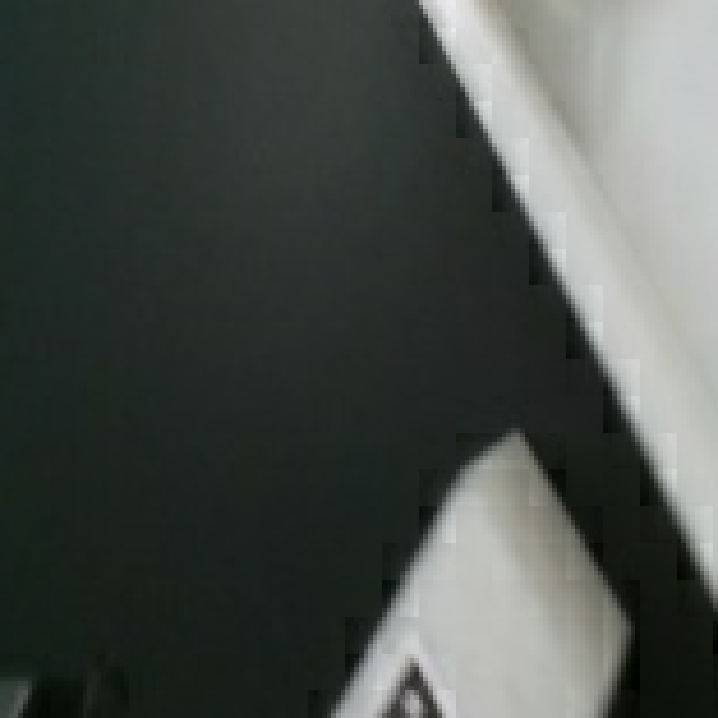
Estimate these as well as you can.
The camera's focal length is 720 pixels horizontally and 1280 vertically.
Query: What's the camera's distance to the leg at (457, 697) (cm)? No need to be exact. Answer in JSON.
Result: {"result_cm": 12}
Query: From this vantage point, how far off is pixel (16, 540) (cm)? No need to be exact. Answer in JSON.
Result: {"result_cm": 22}
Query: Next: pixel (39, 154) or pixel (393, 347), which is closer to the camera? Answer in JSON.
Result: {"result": "pixel (393, 347)"}
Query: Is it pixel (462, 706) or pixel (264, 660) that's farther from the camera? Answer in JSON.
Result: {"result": "pixel (264, 660)"}
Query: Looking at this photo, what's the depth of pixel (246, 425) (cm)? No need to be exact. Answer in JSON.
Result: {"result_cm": 18}
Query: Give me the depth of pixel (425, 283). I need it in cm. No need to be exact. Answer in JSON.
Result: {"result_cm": 15}
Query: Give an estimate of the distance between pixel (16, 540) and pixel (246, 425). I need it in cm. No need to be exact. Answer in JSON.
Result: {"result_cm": 9}
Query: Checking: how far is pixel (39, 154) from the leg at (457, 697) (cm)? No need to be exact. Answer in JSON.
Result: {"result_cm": 15}
